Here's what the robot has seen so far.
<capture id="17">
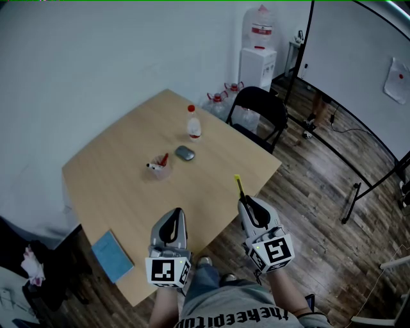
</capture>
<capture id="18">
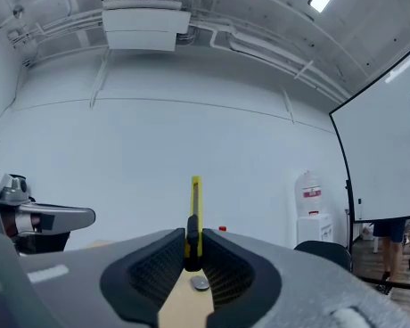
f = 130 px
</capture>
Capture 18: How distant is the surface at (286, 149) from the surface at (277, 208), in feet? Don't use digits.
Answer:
Two feet
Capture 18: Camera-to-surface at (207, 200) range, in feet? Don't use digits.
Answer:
Four feet
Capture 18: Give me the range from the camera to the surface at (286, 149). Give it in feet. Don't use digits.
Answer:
Five feet
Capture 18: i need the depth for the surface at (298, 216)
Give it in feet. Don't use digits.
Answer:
Four feet
